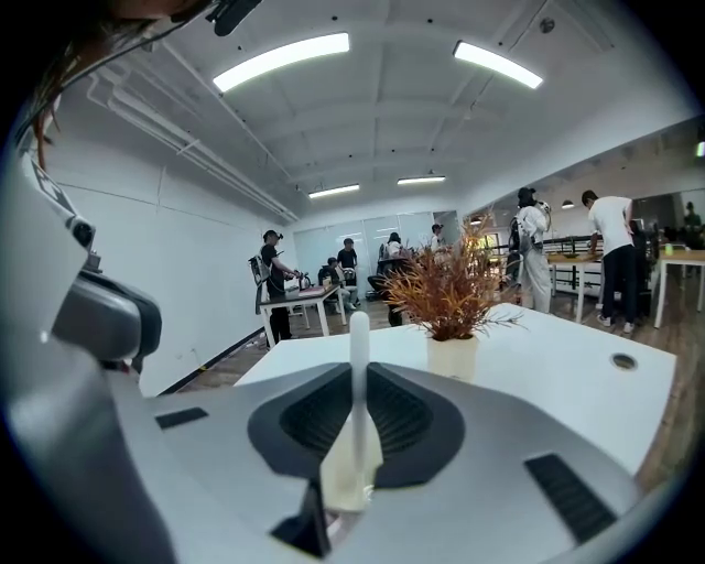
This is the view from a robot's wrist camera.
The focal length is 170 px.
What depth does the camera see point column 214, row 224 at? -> 2.15 meters
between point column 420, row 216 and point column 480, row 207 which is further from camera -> Point column 420, row 216
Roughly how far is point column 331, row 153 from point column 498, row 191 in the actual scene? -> 3.88 meters
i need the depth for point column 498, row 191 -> 2.79 meters
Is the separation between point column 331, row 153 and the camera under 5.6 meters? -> Yep
